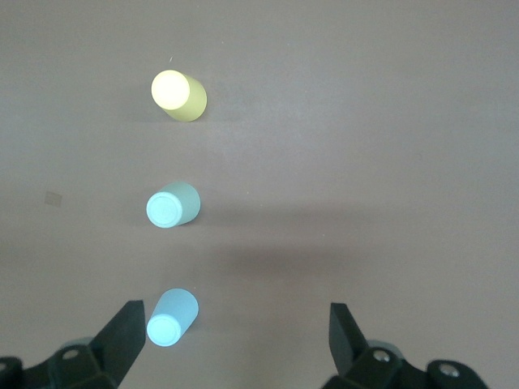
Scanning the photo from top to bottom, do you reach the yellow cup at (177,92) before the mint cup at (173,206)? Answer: Yes
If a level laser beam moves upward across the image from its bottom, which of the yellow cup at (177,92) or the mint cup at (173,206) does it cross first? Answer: The mint cup
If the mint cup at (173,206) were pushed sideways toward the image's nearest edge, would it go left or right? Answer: Left
